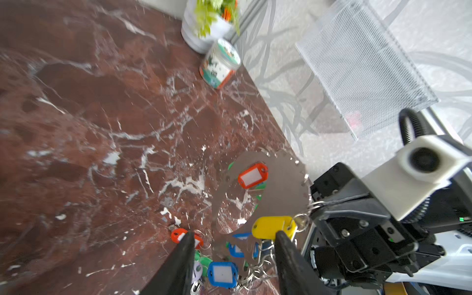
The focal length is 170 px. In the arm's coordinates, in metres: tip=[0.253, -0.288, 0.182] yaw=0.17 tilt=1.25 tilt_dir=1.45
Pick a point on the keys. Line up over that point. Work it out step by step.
Keys: pixel (275, 226)
Where the gripper would land: (138, 267)
Offset right in the picture ≈ 0.071 m
Offset up in the picture ≈ 0.024 m
Picture right, in the arm's axes = (cos(yaw), sin(yaw)) = (cos(0.17), sin(0.17)) = (0.986, 0.169)
Picture up, in the arm's axes = (-sin(yaw), cos(yaw)) = (-0.169, 0.986)
Move = offset right × picture right + offset up × picture up = 0.071 × (0.986, 0.169) + 0.024 × (-0.169, 0.986) = (0.066, 0.036) m
Target = tip + move = (0.253, -0.288) + (0.066, 0.036) = (0.319, -0.252) m
Length of the move = √(0.066² + 0.036²) = 0.075 m
Lined up to begin with (within 0.02 m)? 0.075 ≥ 0.02, so no
